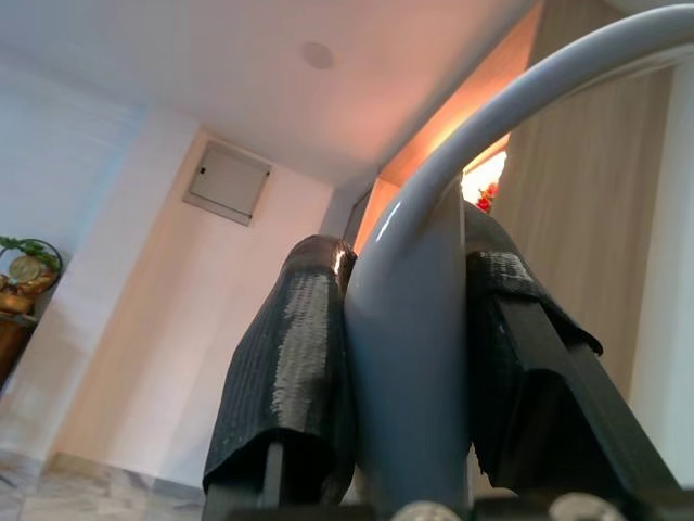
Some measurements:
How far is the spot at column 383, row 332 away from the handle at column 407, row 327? roughly 0.4 cm
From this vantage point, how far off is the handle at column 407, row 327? It's 6.5 cm away.
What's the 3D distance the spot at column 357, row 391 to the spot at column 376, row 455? They're about 1.0 cm apart.
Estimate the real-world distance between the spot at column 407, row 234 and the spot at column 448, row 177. Around 1.1 cm, point to point.
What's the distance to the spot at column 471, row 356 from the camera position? It's roughly 6.7 cm from the lens.
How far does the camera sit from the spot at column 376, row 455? Its depth is about 6.7 cm.
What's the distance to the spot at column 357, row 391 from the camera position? Around 6.7 cm.
